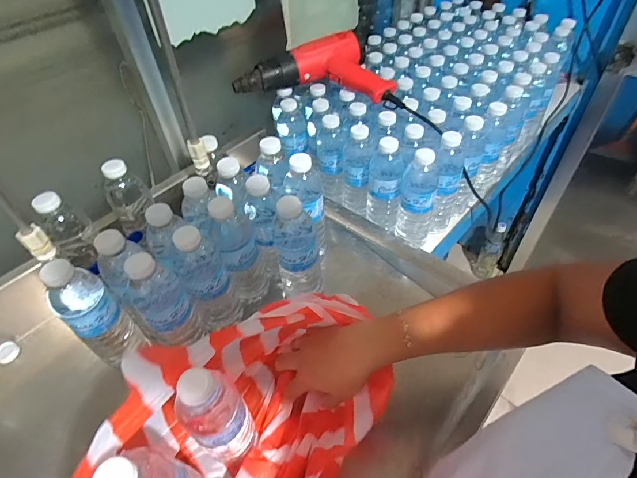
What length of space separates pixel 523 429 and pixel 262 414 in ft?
1.047

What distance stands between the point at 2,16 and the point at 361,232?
70.7 cm

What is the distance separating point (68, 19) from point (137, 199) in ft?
1.271

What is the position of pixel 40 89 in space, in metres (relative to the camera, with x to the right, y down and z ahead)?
(-0.496, -0.267, 0.674)

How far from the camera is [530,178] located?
1364 millimetres

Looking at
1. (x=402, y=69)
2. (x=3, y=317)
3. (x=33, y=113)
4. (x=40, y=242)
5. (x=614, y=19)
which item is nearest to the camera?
(x=40, y=242)

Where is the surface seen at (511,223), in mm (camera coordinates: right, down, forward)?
(768, -63, 1501)

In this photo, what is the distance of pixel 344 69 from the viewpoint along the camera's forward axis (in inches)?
28.34

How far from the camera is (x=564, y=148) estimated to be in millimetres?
1260

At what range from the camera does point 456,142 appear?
0.612m

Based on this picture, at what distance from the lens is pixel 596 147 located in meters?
2.080

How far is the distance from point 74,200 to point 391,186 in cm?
59.4

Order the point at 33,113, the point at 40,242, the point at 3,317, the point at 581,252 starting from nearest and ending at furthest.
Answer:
the point at 40,242, the point at 3,317, the point at 33,113, the point at 581,252

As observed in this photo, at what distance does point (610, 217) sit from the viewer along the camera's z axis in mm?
1855

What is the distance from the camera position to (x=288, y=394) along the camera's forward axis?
481mm

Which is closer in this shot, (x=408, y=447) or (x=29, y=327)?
(x=408, y=447)

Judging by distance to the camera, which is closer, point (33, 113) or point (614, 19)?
point (33, 113)

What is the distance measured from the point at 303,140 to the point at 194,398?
22.24 inches

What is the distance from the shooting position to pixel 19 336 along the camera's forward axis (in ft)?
1.938

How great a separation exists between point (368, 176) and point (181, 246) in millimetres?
366

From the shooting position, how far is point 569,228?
1891 millimetres

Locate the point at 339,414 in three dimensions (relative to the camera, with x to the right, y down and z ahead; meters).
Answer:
(0.026, 0.217, 0.466)

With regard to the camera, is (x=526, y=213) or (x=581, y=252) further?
(x=581, y=252)
